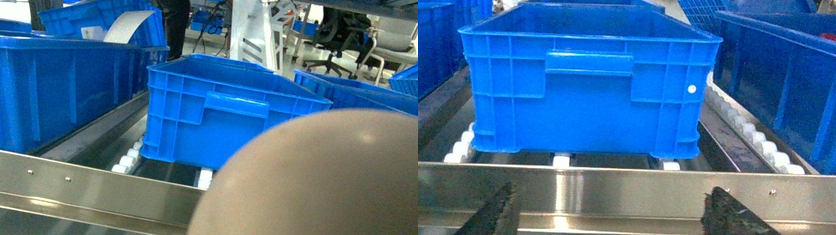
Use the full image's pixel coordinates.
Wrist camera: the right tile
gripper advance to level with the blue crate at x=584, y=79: 12.3 in
